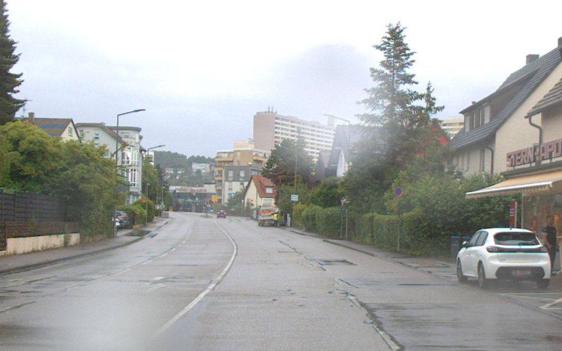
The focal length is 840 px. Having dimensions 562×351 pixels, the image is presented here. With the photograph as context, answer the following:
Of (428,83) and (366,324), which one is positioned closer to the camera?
(366,324)

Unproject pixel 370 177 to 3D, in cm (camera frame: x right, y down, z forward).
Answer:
(590, 14, 5569)

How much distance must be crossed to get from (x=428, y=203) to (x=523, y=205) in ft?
23.1

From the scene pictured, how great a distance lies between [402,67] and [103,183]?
880 inches

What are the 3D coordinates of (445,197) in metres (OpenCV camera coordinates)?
(7.48, 0.97, 37.97)

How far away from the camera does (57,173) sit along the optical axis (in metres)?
46.1

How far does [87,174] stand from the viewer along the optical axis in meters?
45.1

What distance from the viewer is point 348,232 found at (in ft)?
198

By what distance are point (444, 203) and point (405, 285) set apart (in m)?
17.7

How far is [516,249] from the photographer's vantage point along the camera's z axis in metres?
20.4

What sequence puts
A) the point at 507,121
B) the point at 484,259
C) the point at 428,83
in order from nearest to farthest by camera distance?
the point at 484,259 < the point at 507,121 < the point at 428,83

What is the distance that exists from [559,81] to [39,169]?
88.7 ft

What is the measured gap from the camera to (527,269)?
20302 millimetres

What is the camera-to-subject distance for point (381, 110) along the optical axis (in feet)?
191

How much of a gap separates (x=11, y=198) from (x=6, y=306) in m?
22.0

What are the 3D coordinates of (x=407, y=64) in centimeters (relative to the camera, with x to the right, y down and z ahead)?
(874, -730, 5824)

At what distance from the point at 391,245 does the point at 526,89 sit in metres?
10.6

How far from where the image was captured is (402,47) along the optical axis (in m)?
58.5

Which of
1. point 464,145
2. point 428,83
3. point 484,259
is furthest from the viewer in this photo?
point 428,83

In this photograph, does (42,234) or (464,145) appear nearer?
(42,234)

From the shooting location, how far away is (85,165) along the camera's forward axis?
45237mm

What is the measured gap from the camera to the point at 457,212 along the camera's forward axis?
124 feet
